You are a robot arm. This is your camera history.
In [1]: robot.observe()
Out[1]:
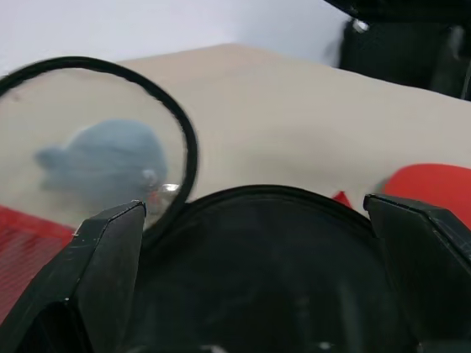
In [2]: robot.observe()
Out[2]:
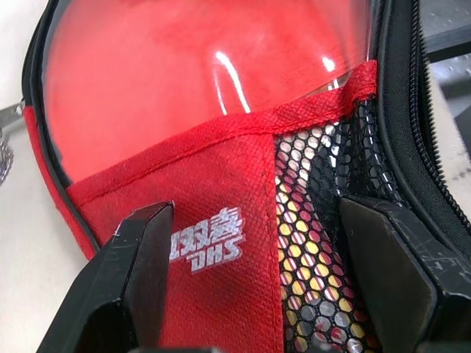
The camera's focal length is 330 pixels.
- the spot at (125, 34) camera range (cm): 15.1
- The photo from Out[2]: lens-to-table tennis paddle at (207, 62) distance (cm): 13.0
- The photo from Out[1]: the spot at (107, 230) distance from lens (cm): 7.4
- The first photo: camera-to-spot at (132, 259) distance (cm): 8.9
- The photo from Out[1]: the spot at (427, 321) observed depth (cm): 7.5
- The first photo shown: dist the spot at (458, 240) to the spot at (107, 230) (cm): 7.5
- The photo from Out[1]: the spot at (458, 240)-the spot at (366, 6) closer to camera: spot at (458, 240)
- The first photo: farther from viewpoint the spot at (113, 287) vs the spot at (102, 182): spot at (102, 182)
